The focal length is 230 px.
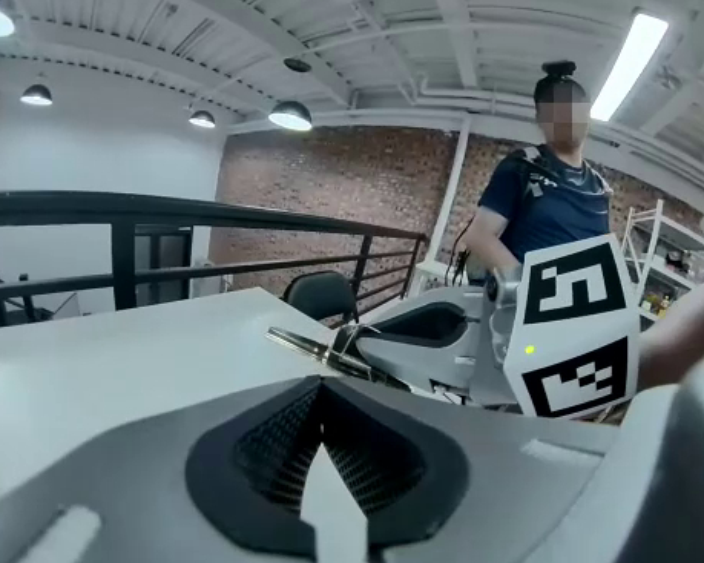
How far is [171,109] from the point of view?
3.316 meters

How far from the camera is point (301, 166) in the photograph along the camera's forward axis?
12.568 ft

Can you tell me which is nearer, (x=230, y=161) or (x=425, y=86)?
(x=425, y=86)

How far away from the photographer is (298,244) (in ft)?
13.488

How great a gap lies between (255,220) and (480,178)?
2.785 meters

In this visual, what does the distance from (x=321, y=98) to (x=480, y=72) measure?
2775 millimetres

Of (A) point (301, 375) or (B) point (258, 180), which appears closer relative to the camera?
(A) point (301, 375)

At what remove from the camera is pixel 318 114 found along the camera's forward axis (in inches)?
129.32

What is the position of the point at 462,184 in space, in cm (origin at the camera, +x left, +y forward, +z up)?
(-139.3, 264.2, 117.3)

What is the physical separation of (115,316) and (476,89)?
332.1 centimetres

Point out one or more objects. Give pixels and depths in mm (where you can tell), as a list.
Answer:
- person (545, 200)
- metal clip (299, 342): 223 mm
- white table (92, 368)

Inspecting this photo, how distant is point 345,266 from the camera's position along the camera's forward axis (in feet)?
11.722

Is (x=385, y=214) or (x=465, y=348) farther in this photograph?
(x=385, y=214)

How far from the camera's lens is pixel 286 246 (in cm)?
425.8

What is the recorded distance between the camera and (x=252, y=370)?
0.359 meters

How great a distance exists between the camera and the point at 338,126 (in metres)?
3.354

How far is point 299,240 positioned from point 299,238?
0.092ft

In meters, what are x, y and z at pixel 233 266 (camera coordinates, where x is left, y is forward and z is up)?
(0.434, 0.784, 0.054)
